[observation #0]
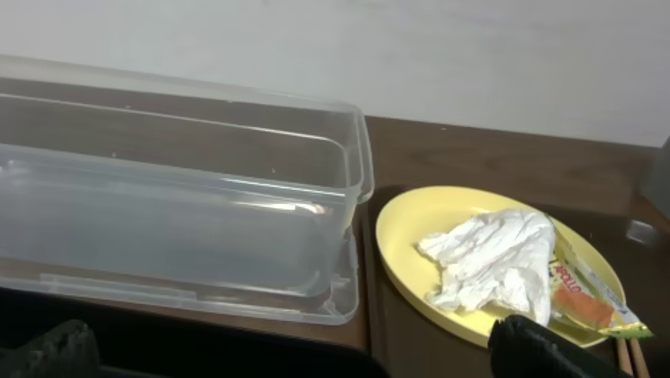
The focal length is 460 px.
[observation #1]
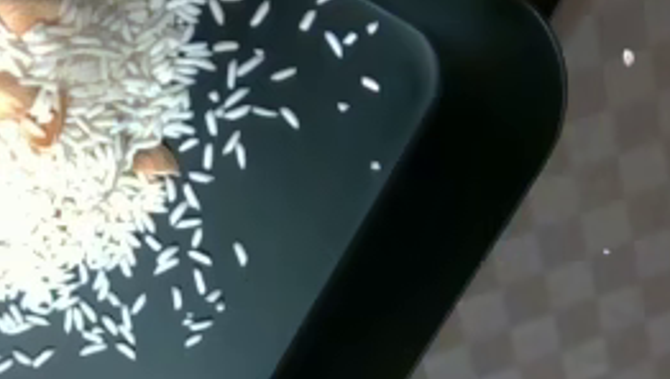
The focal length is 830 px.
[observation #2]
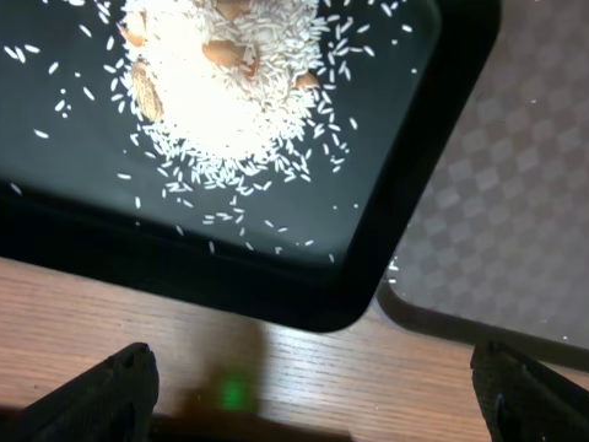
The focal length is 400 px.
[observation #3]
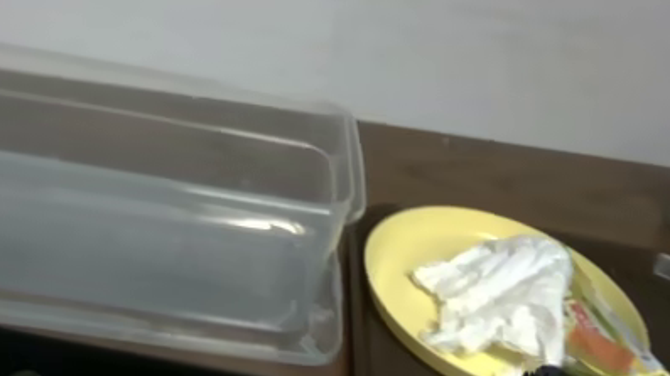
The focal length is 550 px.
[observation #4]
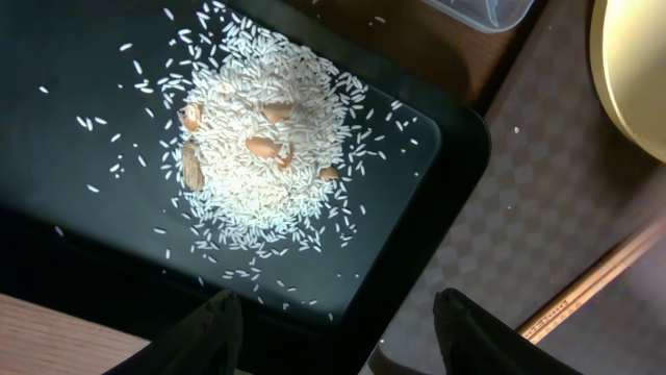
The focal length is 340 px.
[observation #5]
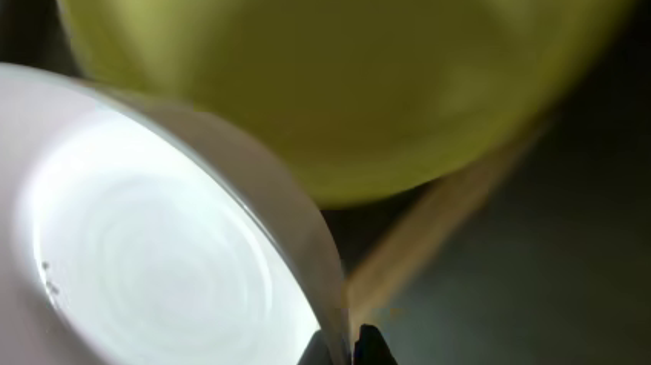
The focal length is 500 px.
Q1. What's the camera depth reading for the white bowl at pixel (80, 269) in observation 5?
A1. 13.7 cm

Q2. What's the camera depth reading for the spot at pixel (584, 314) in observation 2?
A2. 26.6 cm

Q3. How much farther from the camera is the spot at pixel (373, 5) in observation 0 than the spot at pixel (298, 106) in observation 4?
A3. 35.6 cm

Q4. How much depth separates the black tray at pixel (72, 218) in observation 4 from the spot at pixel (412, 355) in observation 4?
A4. 5.2 cm

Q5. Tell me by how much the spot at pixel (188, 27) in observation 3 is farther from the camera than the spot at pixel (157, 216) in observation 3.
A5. 27.4 cm

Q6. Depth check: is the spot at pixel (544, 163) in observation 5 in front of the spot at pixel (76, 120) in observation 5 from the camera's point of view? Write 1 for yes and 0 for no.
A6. 0

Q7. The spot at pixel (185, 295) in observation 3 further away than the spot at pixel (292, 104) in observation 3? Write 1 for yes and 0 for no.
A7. 0

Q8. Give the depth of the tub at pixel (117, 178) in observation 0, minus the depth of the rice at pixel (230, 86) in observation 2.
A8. 6.7 cm

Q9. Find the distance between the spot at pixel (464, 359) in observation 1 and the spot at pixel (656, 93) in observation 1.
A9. 8.4 cm

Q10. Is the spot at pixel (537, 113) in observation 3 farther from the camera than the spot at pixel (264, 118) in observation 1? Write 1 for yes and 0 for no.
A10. 1

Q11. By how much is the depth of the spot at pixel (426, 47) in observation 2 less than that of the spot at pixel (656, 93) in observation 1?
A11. 3.5 cm

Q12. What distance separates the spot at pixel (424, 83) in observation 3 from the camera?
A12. 60.6 cm

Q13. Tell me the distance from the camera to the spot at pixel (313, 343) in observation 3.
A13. 31.7 cm

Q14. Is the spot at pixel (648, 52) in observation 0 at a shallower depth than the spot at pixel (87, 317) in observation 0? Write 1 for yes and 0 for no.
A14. 0

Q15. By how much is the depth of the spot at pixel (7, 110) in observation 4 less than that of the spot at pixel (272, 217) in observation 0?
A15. 10.8 cm

